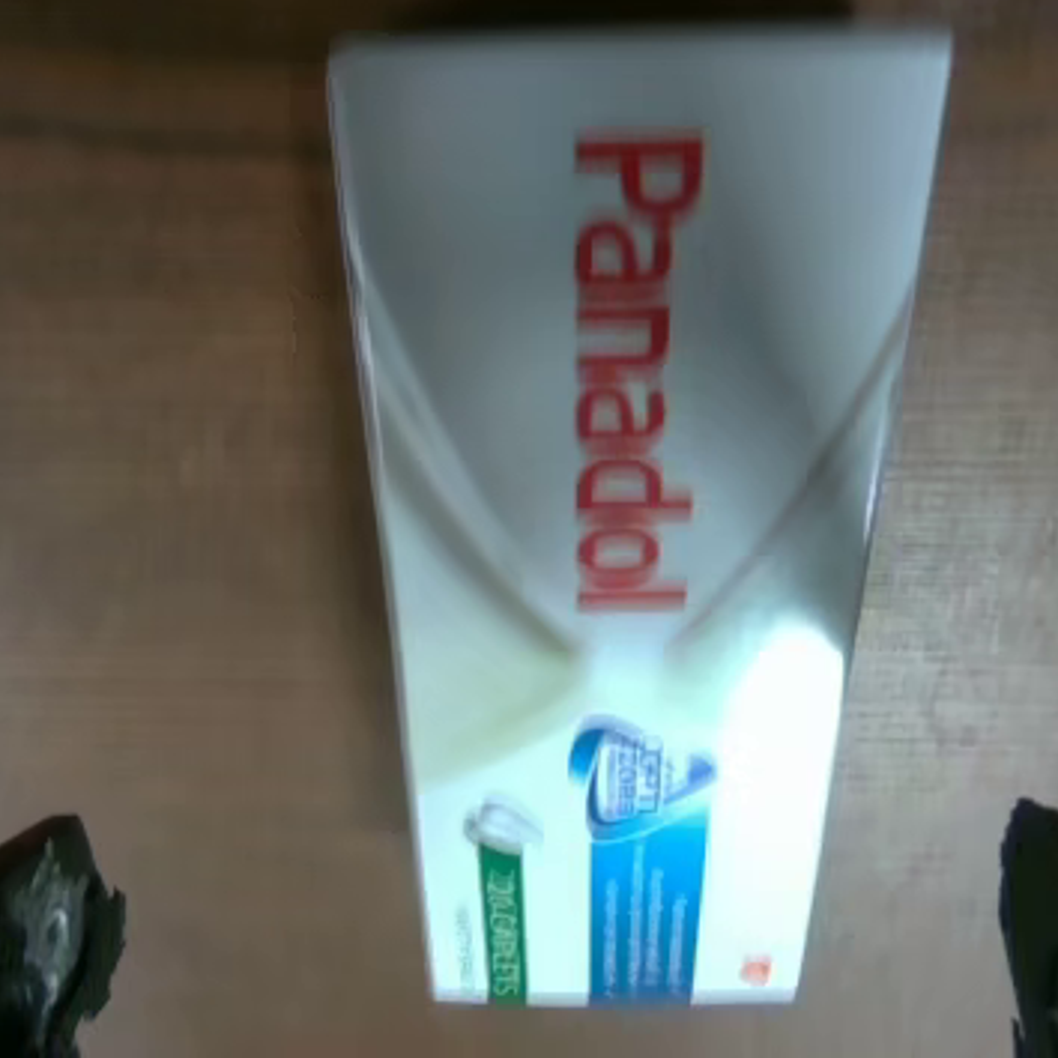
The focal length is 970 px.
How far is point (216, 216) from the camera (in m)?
0.11
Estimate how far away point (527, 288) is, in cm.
8.8
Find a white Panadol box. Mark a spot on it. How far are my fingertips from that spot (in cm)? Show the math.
Where the fingertips would meet: pixel (509, 872), depth ≈ 9.5 cm
White Panadol box: pixel (635, 195), depth ≈ 8.4 cm
Forward = object depth - fingertip depth = 8.4 - 9.5 = -1.1 cm
Right of the fingertips ≈ 1.1 cm
Down from the fingertips ≈ -6.3 cm
Straight-line distance = √(forward² + right² + down²) = √((-1.1)² + 1.1² + (-6.3)²) = 6.5 cm
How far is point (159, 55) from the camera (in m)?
0.10
